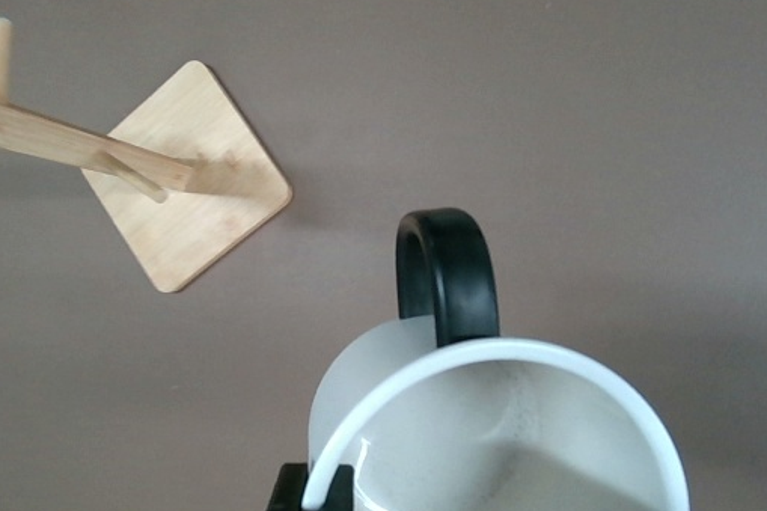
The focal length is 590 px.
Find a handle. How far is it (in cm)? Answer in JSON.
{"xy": [445, 275], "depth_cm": 13.9}
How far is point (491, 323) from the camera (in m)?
0.139
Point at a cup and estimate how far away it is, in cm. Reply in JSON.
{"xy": [513, 448], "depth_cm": 20.5}
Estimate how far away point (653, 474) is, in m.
0.146
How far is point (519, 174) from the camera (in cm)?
47.9
